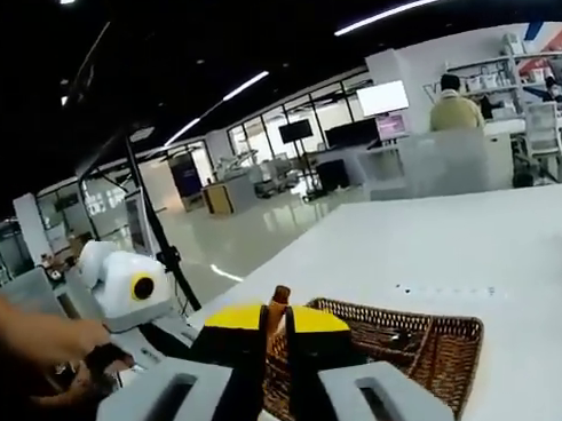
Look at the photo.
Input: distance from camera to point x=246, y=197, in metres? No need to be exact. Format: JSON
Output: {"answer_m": 5.51}
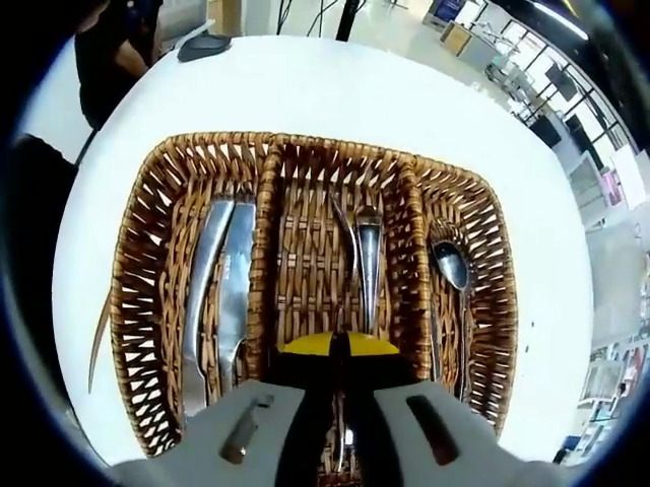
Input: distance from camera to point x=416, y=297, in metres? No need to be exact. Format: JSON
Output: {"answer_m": 0.11}
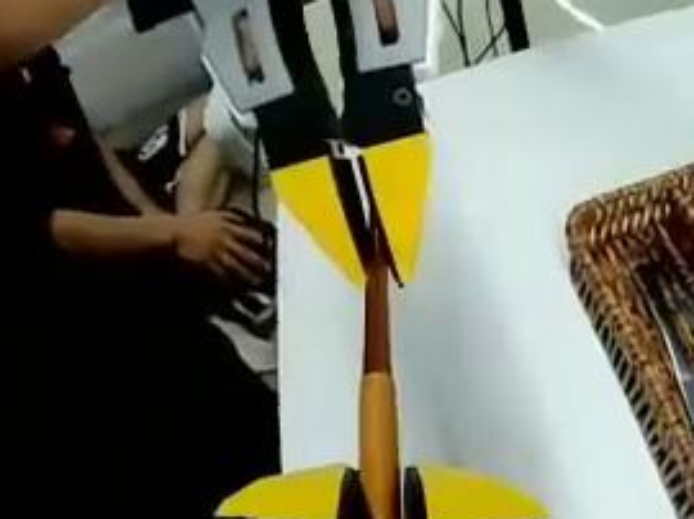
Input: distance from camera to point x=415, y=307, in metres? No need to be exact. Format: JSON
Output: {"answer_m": 0.40}
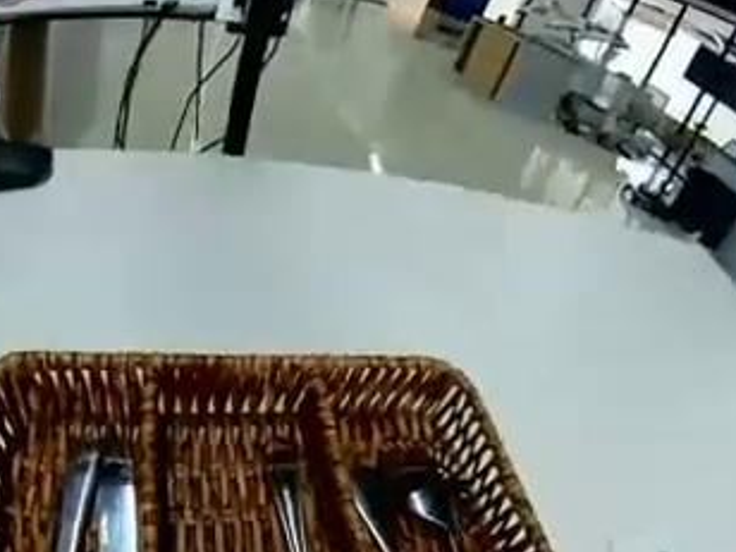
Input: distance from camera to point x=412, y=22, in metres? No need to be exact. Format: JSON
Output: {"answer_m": 6.30}
